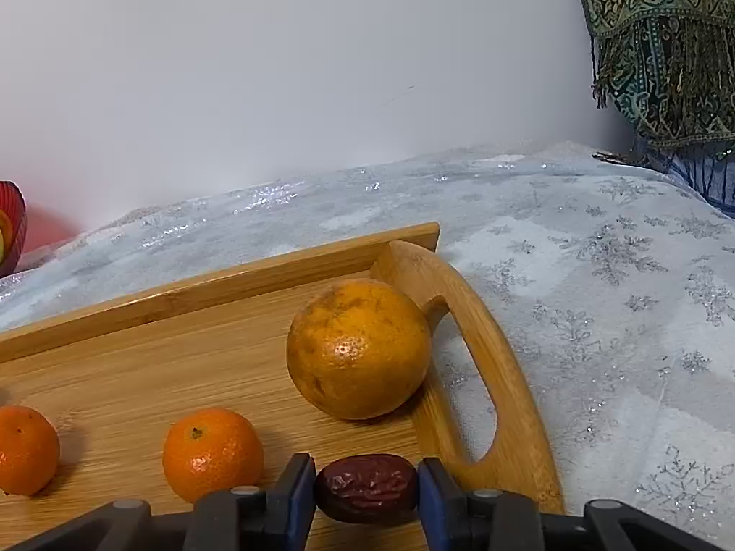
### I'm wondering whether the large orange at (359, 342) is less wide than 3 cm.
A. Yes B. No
B. No

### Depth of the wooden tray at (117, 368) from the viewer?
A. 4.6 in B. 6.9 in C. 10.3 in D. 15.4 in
C. 10.3 in

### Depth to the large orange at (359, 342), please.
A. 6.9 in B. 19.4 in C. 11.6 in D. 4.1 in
A. 6.9 in

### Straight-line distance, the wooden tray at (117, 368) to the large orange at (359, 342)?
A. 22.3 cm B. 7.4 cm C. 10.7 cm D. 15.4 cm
D. 15.4 cm

